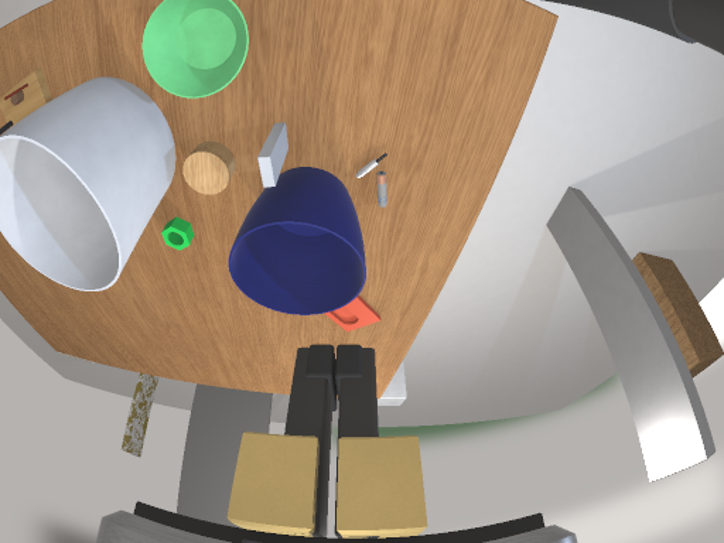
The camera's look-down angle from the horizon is 42 deg.
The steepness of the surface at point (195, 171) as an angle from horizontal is 0 deg.
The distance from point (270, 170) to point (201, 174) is 4 in.
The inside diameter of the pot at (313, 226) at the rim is 5 in.
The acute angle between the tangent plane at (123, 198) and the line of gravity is 1 deg.
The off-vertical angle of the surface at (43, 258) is 1 deg.
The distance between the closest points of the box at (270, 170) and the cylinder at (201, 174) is 2 in.
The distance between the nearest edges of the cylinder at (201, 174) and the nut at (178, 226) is 3 in.
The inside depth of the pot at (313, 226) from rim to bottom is 4 in.
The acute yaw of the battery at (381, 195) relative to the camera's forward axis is 3 deg.
